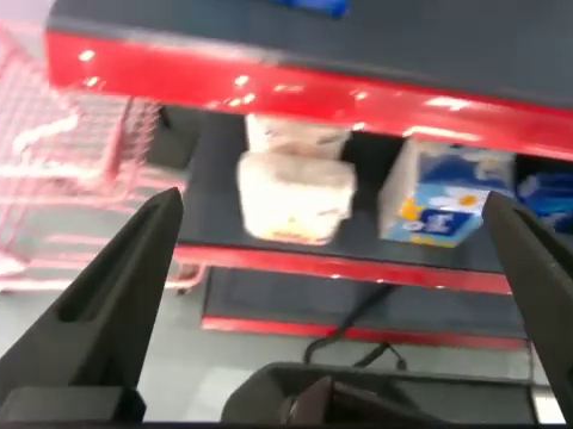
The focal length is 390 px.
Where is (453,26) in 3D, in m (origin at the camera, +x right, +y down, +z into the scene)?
(0.141, -0.159, 0.330)

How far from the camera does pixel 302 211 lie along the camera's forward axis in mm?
598

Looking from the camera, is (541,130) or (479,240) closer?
(541,130)

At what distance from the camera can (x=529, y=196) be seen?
2.009 feet

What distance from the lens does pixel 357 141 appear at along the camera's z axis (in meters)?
0.777

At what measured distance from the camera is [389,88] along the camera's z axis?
0.977ft

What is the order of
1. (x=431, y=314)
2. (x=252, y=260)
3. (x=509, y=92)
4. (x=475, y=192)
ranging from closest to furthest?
(x=509, y=92)
(x=475, y=192)
(x=252, y=260)
(x=431, y=314)

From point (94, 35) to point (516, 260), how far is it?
1.042ft

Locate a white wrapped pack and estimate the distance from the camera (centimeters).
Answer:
(296, 196), 56.7 centimeters

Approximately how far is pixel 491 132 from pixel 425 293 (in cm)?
81.7

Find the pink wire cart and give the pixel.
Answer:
(7, 155)

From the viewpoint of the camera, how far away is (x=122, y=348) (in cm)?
8.6

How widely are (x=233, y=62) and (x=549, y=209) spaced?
1.878 feet

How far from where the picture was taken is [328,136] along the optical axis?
62.2cm

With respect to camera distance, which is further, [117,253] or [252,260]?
[252,260]

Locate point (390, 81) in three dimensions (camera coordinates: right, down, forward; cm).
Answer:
(8.0, -10.3, 30.3)

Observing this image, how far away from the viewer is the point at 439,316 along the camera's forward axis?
102.8cm

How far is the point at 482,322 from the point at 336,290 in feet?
1.318

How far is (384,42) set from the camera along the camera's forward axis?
1.034 feet
